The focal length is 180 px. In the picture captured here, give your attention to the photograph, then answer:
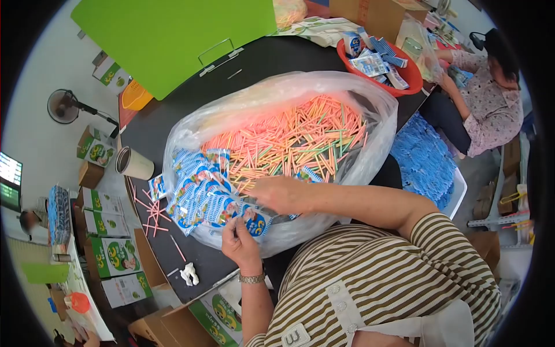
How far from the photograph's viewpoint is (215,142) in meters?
0.461

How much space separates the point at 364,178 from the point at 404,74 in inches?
16.87

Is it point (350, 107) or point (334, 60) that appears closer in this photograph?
point (350, 107)

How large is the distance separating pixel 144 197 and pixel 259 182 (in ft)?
1.445

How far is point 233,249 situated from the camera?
31.2cm

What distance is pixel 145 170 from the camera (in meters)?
0.463

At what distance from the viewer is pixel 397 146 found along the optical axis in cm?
54.7

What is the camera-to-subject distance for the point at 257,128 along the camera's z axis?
445mm

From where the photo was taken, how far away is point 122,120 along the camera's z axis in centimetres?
64.1

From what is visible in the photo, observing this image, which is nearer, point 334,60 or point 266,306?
point 266,306

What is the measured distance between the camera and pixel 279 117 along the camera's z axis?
0.445 metres

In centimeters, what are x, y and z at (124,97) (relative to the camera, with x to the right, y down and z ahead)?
(-70.2, -39.0, 56.6)

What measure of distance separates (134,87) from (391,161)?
44.76 inches

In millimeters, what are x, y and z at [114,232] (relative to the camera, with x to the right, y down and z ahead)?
(-1270, 436, 974)

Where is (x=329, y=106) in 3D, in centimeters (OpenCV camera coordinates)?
(15.8, -19.7, 43.2)

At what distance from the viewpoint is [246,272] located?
31.9cm

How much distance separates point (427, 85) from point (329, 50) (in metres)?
0.431

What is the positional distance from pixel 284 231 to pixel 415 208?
27.1 centimetres

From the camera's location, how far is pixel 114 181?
1366 mm

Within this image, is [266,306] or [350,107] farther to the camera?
[350,107]

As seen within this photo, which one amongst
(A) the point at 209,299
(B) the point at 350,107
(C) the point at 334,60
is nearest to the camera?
(B) the point at 350,107

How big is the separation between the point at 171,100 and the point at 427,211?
2.833 ft

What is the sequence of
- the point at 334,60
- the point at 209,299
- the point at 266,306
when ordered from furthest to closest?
the point at 209,299 > the point at 334,60 > the point at 266,306
